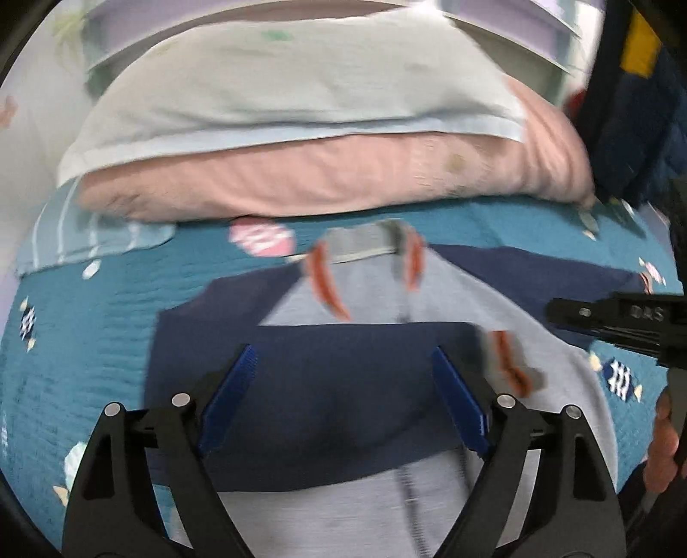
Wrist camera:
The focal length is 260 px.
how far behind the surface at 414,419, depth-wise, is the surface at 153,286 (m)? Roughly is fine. 0.09 m
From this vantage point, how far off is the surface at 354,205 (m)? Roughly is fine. 0.35 m
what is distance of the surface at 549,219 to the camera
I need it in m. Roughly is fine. 0.40 m
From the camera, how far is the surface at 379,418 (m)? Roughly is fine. 0.19 m
